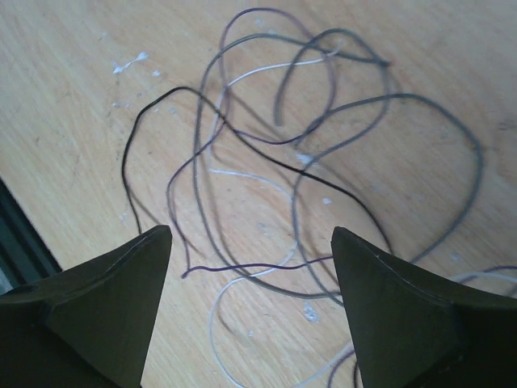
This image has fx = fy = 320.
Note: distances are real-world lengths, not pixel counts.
[request] What's the as-the-crow-flies distance from point 271,176 to point 288,112? Tell me briefly.
[reply] Roughly 5 cm in a straight line.
[request] Estimate the real-world distance between point 171,27 and point 309,337. Tell me briefly.
[reply] About 29 cm, straight-line.
[request] State how much farther from the camera point 82,134 is than point 350,87. Tell me briefly.
[reply] 8 cm more distance.
[request] Which of these two is further from the camera: point 22,63, point 288,112? Answer in a sentence.
[reply] That's point 22,63.
